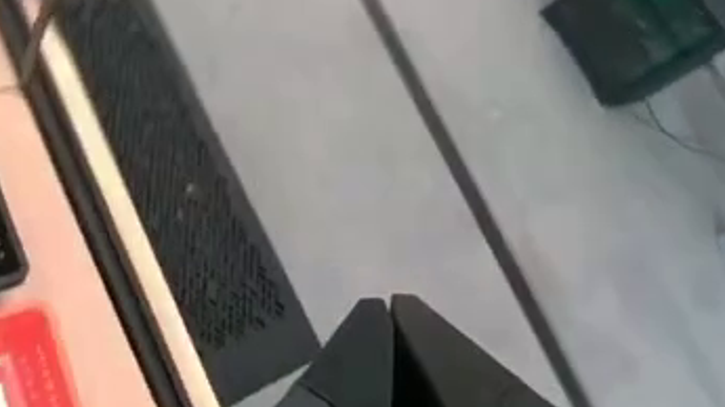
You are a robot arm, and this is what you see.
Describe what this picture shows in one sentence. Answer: A tilted, slightly blurry view shows a dark gripper at the bottom over a pale grey surface with a dark line across it, a black perforated strip and a pinkish surface with a red item on the left, and a dark green object at the top right.
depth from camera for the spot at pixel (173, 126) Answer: Approximately 0.89 m
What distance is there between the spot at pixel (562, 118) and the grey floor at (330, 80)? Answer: Approximately 0.99 m
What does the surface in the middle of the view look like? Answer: It is a smooth, pale grey surface crossed by a dark line.
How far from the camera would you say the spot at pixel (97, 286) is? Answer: Approximately 0.44 m
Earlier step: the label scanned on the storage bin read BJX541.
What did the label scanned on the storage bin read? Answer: The label read BJX541.
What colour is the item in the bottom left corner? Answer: It is mostly red.
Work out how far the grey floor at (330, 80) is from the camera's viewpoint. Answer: Approximately 1.90 m
